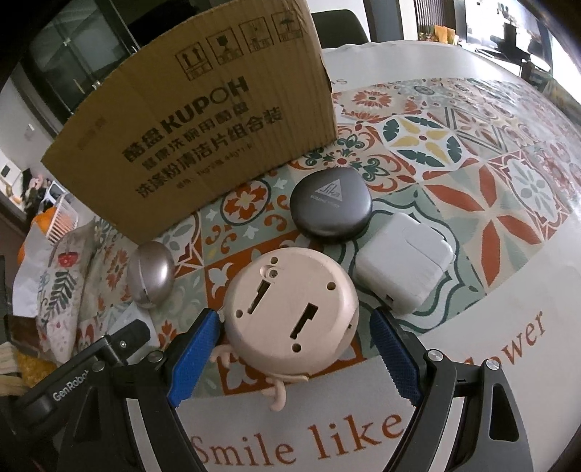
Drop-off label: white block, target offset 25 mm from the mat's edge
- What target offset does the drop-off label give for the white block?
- The label gives a target offset of 25 mm.
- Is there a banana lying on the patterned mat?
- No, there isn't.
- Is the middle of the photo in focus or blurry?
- The middle of the photo is in focus, with the objects there looking fairly sharp.
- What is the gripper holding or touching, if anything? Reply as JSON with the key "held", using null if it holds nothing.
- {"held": null}
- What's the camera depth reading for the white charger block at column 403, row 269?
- 0.101 m
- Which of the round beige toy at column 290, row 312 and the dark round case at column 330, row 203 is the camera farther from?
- the dark round case
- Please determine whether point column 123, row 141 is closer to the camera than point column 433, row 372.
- no
